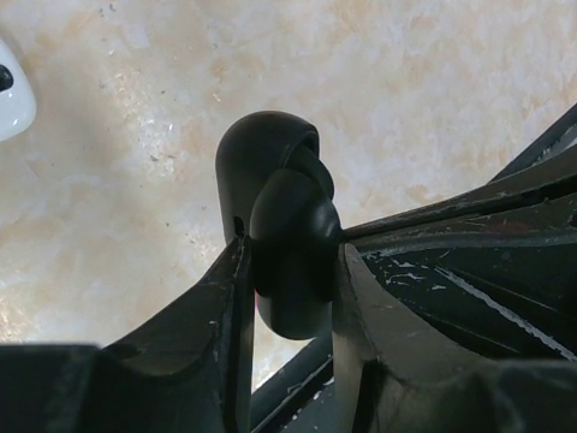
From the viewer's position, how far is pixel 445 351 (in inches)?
3.11

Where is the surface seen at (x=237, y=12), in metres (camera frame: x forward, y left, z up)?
(0.335, 0.034, 0.134)

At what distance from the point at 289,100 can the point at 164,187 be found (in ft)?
0.365

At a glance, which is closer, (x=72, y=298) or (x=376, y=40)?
(x=72, y=298)

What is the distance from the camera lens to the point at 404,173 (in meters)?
0.443

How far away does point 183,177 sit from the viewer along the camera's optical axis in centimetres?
32.4

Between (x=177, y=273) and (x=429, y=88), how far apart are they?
10.85 inches

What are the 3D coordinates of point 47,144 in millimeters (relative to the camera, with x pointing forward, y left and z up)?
(276, 129, 38)

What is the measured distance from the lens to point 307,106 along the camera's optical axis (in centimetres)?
37.5

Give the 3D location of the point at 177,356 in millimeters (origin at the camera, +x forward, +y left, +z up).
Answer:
(74, 16, -20)

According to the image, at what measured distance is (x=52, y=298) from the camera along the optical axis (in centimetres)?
28.6

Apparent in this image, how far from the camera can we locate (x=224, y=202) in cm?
14.6

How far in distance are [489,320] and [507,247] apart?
2.8cm

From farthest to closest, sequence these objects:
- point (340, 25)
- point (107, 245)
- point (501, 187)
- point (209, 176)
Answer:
1. point (340, 25)
2. point (209, 176)
3. point (107, 245)
4. point (501, 187)

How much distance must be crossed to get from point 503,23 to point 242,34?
1.024ft

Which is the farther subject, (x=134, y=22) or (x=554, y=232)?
(x=134, y=22)

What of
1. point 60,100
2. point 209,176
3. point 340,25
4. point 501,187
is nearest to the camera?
point 501,187

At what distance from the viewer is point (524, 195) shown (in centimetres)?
14.7

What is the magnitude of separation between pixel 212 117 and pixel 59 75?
0.308 ft

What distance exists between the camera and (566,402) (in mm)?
33

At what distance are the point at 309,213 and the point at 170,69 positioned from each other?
22.4 cm

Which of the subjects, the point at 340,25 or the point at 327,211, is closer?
the point at 327,211

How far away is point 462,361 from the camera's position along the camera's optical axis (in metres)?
0.075
